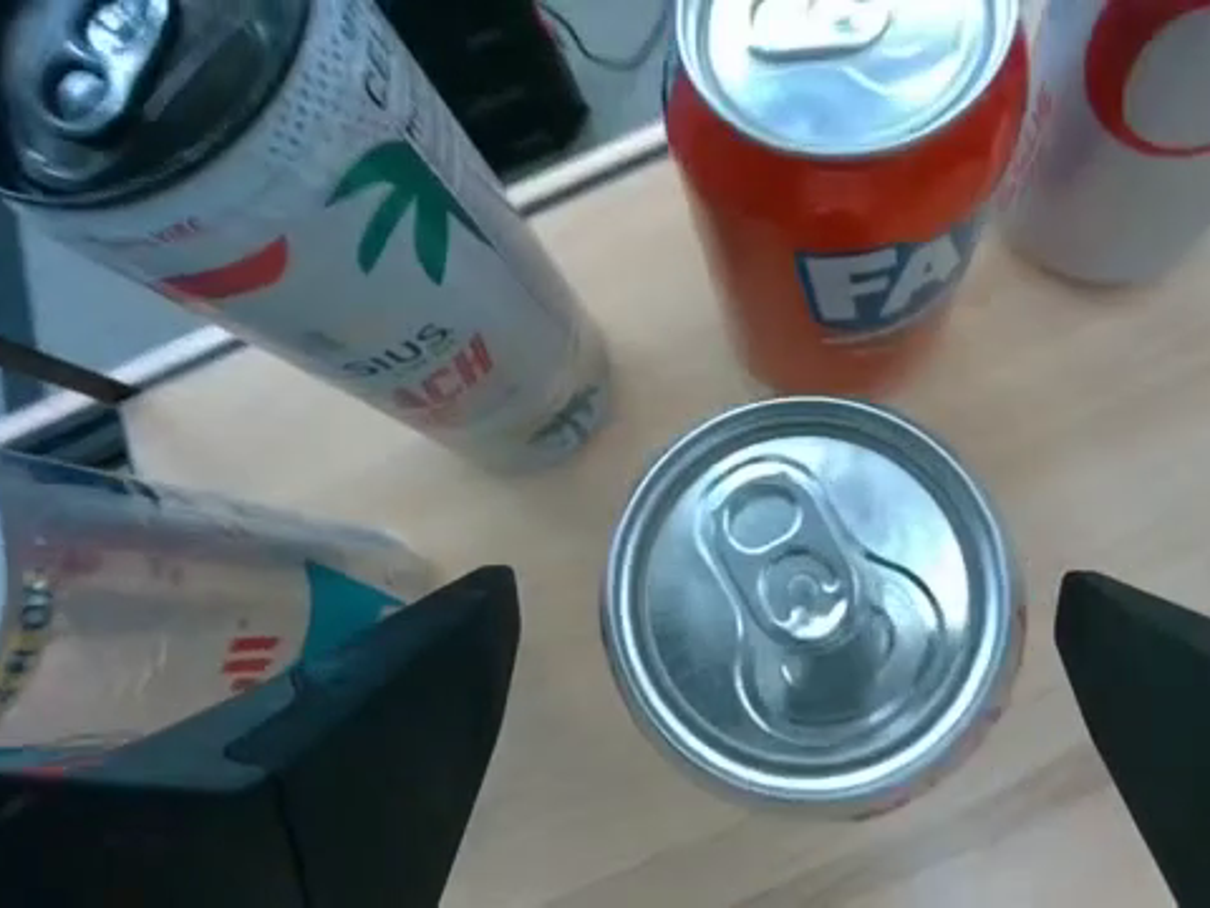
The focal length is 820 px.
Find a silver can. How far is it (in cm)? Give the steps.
Location: (810, 593)
Edge pixels: (663, 455), (961, 753)
Size in the image = √((961 - 663)² + (753 - 455)²) = 421 px
Real size ≈ 5.5 cm
Distance = focal length · real size / size in the image = 820 · 5.5 / 421 = 10.7 cm
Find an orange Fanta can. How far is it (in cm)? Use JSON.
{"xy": [848, 187], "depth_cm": 12.8}
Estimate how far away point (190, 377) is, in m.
0.273
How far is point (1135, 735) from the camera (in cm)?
9.0
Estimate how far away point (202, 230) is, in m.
0.107
